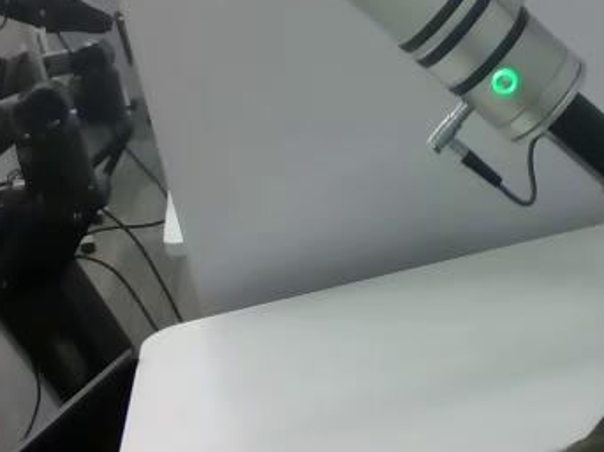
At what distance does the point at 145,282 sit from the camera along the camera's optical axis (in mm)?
1973

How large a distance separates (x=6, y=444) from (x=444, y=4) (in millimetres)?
1418

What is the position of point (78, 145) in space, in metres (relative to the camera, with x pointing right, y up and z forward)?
(-0.303, 0.111, 1.496)

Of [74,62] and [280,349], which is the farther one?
[74,62]

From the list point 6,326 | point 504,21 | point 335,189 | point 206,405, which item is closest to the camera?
point 504,21

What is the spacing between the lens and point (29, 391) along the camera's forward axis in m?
1.75

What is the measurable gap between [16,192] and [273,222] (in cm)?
79.7

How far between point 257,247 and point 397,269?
0.365 ft

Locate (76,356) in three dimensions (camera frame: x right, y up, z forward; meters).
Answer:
(-0.350, -0.204, 1.724)

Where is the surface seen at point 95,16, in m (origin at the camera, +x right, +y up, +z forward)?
(-0.271, 0.278, 1.450)

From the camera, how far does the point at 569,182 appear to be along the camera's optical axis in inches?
32.59

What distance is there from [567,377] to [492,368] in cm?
5.1

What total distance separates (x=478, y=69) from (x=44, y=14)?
0.96 meters

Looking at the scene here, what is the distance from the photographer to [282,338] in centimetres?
76.0

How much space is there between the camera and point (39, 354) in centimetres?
171.5

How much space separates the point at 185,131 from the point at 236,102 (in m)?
0.04

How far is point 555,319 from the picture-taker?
2.245ft

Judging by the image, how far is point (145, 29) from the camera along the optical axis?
773 millimetres

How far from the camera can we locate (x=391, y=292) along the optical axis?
79.7cm

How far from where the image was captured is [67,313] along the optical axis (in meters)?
1.71

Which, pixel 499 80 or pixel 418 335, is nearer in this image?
pixel 499 80

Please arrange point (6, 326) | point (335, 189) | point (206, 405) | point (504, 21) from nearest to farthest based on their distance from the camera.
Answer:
point (504, 21) → point (206, 405) → point (335, 189) → point (6, 326)

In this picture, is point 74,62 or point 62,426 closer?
point 62,426
